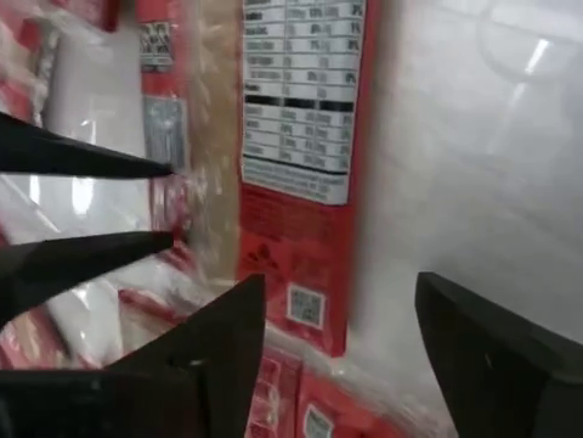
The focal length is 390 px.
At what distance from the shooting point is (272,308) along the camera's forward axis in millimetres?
134

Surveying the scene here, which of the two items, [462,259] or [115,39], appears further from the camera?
[115,39]

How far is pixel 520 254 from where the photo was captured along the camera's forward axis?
90 millimetres

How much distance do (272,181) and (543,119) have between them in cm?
7.2

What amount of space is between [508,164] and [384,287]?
4.8 centimetres

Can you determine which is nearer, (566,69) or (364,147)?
(566,69)

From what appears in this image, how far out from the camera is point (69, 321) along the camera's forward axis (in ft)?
0.95

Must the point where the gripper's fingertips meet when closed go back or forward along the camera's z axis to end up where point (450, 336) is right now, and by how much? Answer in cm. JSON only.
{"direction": "back", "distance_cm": 2.4}

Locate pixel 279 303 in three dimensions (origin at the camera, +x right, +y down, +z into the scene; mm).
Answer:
(-4, 28, 131)

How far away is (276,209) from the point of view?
12.4 cm

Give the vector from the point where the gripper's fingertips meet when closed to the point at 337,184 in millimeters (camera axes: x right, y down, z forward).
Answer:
(-1, -29, 0)

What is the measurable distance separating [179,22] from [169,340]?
115mm

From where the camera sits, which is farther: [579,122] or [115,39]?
[115,39]

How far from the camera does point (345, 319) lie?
0.12m

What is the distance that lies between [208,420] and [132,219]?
0.16 m

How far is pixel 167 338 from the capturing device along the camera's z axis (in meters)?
0.07

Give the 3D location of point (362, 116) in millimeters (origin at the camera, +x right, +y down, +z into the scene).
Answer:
(19, -27, 105)

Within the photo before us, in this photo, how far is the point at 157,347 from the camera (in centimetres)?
6.6

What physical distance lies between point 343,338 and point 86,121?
174 mm

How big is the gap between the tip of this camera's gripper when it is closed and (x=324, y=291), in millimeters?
11

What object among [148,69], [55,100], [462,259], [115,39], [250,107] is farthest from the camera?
[55,100]

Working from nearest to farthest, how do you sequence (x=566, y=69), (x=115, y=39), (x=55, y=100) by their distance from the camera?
(x=566, y=69) < (x=115, y=39) < (x=55, y=100)

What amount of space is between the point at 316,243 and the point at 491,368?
0.06m

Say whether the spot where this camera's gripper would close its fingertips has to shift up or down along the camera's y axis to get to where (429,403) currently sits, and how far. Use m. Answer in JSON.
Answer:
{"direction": "down", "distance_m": 0.035}

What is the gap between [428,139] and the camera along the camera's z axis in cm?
9.8

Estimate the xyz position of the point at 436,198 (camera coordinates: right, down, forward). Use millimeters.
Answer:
(37, -5, 100)

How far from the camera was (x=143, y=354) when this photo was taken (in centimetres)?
6.3
